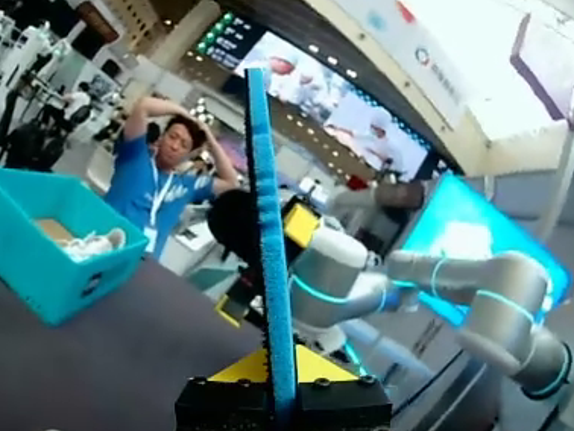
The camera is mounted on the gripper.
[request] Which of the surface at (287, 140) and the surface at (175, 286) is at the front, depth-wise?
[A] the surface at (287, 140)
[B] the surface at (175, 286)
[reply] [B]
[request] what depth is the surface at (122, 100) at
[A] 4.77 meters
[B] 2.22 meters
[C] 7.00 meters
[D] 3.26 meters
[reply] [C]
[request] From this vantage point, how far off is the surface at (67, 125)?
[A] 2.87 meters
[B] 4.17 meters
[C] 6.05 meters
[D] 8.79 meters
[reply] [B]
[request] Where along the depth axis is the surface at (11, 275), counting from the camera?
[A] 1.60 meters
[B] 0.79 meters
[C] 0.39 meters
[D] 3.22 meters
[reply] [C]
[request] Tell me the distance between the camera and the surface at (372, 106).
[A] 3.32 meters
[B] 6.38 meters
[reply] [B]
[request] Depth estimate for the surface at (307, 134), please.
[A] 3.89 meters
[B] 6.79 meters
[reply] [B]
